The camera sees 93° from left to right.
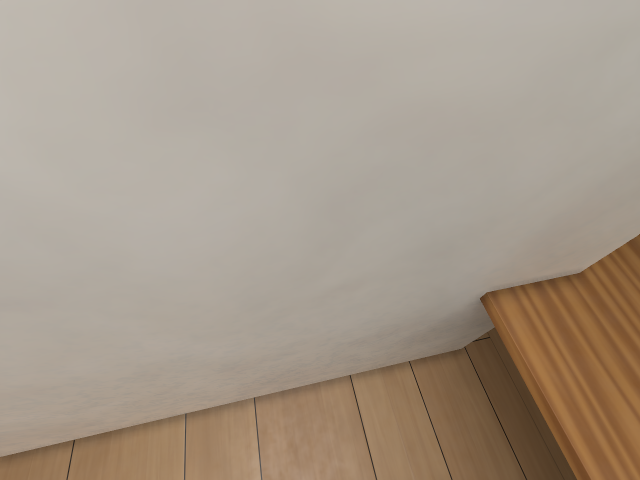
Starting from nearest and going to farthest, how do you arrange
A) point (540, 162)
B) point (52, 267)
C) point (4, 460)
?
point (52, 267)
point (540, 162)
point (4, 460)

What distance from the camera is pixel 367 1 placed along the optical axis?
0.620 feet

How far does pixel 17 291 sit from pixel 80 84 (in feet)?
0.97

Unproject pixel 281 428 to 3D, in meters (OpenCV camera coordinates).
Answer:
(-0.155, 0.761, 1.237)

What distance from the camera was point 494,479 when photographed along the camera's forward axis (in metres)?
1.16

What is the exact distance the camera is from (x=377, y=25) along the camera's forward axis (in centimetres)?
20.1

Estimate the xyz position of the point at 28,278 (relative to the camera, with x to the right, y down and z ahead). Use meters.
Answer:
(-0.320, 0.042, 0.336)

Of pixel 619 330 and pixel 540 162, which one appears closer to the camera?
pixel 540 162

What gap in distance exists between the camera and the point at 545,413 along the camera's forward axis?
63.9 centimetres

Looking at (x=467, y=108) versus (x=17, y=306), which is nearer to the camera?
(x=467, y=108)

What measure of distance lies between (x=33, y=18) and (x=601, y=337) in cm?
102.4

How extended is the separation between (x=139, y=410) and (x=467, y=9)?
129.2 cm

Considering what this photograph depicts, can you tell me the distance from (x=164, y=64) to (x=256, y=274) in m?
0.29

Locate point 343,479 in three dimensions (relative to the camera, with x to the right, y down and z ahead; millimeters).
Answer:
(88, 900, 1151)

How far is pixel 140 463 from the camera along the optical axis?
116.3cm

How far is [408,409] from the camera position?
1.28 meters

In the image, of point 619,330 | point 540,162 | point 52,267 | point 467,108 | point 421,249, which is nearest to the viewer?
point 467,108

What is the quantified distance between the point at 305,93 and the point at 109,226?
22.8 cm

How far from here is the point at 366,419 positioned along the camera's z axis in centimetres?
126.1

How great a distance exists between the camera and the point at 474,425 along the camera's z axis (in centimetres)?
125.8

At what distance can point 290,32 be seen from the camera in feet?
0.64

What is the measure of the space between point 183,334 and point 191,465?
0.94 metres

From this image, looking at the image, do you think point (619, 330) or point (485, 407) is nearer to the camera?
point (619, 330)
